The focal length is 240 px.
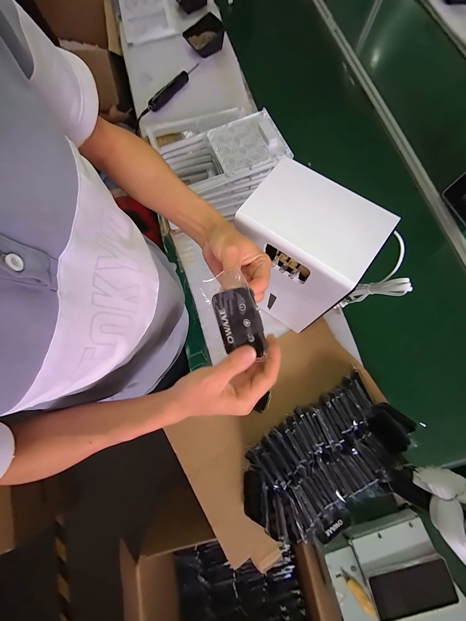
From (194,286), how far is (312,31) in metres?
1.329

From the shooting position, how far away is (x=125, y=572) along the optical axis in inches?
25.02

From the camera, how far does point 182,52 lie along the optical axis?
97.8cm

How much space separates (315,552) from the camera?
2.054ft

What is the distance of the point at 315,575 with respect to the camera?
1.962ft

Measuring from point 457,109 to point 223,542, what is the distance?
1837mm

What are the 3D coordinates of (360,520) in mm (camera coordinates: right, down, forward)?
(291, 479, 552)

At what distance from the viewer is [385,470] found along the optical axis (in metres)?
0.516

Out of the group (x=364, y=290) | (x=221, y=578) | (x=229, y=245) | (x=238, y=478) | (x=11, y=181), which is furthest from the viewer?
(x=221, y=578)

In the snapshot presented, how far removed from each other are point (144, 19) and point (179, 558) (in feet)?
6.689

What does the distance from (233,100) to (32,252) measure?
102.3 centimetres

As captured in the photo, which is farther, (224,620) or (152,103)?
(152,103)

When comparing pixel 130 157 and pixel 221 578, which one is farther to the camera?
pixel 221 578

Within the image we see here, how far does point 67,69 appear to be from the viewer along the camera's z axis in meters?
0.260

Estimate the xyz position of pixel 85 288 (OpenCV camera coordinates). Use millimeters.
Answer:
(-134, -20, 219)

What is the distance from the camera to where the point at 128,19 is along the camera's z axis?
40.64 inches

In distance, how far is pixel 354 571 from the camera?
20.27 inches

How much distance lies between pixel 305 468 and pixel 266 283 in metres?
0.444

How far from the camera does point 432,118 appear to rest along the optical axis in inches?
47.96

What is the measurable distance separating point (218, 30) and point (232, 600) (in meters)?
2.004

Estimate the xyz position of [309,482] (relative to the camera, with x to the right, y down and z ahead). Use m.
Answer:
(0.161, 0.363, 0.509)

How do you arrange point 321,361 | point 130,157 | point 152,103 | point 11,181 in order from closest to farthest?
point 11,181
point 130,157
point 321,361
point 152,103

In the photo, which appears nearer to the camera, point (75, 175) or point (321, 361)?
point (75, 175)
